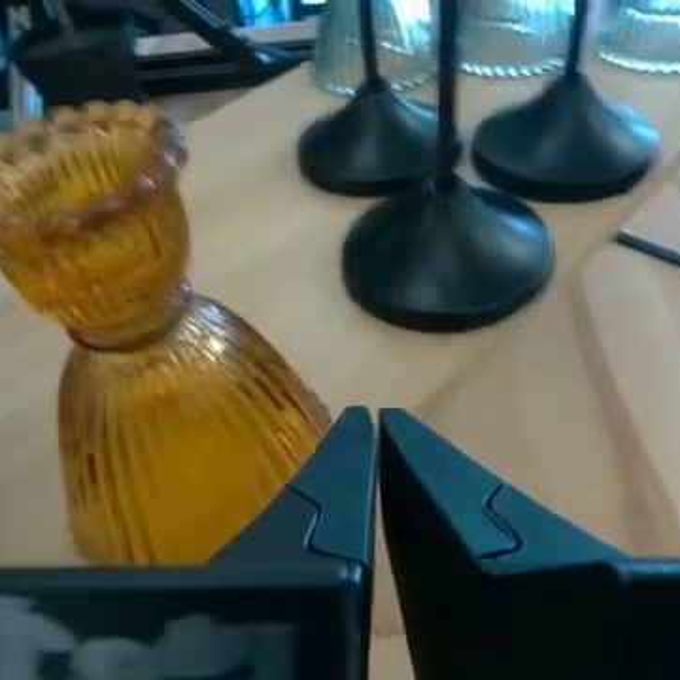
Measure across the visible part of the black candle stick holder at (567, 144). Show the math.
Real size: about 4.8 cm
Opposite edges: (540, 93), (644, 175)
Size in the image = sqrt((644 - 540)^2 + (175 - 93)^2) = 132 px
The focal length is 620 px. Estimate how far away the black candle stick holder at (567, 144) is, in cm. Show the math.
Depth = focal length * real size / size in the image = 620 * 4.8 / 132 = 22.5 cm
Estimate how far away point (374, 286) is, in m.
0.191
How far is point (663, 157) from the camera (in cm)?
23.1
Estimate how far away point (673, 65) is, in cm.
27.4
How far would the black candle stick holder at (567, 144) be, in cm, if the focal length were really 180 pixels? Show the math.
Depth = focal length * real size / size in the image = 180 * 4.8 / 132 = 6.5 cm
